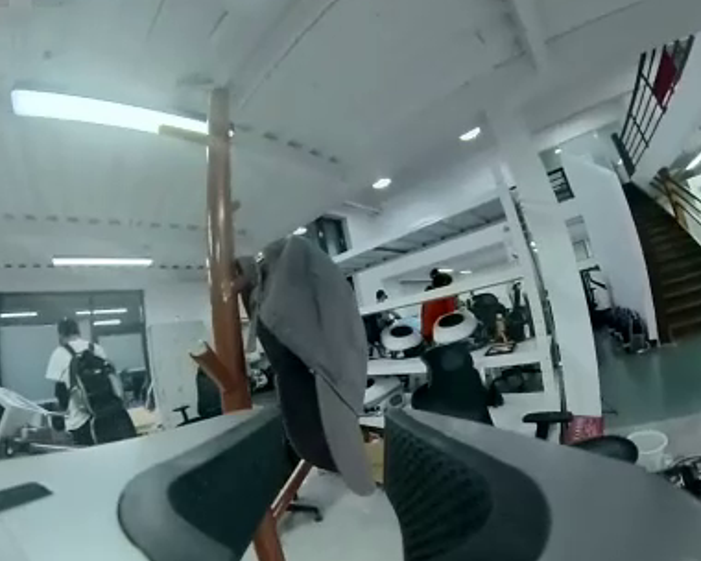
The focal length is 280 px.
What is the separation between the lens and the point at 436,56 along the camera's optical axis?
59.39 inches

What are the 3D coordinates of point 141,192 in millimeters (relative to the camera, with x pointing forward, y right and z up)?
(2234, -2042, 857)

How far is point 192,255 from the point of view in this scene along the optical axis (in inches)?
164.58

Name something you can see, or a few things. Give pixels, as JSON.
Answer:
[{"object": "person", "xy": [85, 392]}]

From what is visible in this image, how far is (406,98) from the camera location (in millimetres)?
1901

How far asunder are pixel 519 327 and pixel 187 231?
3.744 metres

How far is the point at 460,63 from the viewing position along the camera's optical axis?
5.214 feet

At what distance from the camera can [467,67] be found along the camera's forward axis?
162.4 centimetres

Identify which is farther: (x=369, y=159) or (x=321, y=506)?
(x=369, y=159)

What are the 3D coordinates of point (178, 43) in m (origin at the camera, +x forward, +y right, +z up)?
(1.026, -0.886, 1.248)

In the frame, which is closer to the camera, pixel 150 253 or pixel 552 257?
pixel 552 257

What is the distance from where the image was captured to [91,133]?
1.364 m

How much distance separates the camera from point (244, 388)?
0.913 feet

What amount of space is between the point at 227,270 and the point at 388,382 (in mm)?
1980

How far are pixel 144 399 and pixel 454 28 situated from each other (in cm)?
612.1

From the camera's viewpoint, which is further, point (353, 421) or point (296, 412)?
point (296, 412)

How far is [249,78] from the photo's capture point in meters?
1.415

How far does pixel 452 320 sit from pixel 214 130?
1811 mm
